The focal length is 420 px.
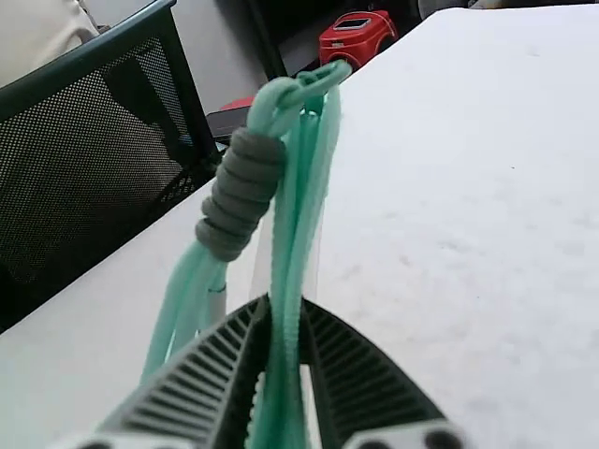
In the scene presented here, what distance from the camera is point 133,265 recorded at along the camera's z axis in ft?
1.521

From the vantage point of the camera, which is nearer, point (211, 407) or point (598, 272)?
point (211, 407)

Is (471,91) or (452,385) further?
(471,91)

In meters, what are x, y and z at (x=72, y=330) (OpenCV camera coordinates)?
(-0.225, 0.103, 0.421)

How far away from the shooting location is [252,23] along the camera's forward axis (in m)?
2.319

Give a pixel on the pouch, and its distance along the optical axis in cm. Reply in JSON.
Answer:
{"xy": [301, 179], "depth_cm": 12.1}

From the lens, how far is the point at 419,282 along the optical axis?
0.309 metres

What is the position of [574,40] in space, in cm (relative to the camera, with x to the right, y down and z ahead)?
(30.4, -20.6, 46.6)

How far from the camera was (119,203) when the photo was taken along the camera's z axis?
651 millimetres

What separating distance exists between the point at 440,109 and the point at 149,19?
394mm

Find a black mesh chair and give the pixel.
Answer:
[84, 140]

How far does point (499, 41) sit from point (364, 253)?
358mm

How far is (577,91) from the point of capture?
405 mm

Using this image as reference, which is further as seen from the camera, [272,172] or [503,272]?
[503,272]

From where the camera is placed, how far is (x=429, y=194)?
0.373 m

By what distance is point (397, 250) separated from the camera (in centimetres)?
34.0

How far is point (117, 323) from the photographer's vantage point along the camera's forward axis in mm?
402

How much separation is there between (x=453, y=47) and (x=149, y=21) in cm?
40.1

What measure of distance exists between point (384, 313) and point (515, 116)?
0.248m
